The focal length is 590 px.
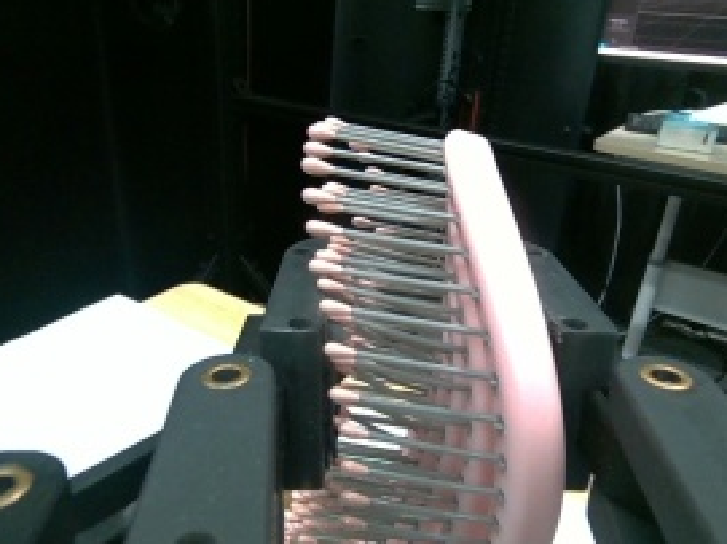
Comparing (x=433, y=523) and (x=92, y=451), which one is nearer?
(x=433, y=523)

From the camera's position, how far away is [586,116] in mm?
1465

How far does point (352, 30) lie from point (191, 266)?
0.774 m

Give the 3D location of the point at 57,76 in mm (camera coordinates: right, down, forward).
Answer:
(-633, -406, 1203)

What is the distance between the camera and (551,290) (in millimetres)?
88

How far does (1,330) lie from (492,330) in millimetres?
1424

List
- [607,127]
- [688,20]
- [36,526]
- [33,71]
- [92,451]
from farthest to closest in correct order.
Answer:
[607,127]
[688,20]
[33,71]
[92,451]
[36,526]

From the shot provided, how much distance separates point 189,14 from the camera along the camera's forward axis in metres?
1.395

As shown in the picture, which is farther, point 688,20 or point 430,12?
point 430,12

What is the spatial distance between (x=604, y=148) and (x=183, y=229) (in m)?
1.071

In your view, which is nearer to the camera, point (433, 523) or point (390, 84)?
point (433, 523)

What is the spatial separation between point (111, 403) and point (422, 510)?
0.442 metres

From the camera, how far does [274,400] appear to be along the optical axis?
69 mm

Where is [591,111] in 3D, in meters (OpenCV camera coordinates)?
(0.590, -0.417, 1.500)

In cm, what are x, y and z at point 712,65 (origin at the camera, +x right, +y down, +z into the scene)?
(78.5, -46.5, 129.7)

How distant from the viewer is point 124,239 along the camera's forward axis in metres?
1.454

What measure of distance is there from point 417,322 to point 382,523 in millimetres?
32

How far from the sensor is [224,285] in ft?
5.405

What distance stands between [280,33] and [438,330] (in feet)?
4.764

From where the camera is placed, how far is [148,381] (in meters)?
0.494

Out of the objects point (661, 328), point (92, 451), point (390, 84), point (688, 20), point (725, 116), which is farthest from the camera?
point (661, 328)

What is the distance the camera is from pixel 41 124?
1.203 metres

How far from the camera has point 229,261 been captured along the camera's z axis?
5.316ft
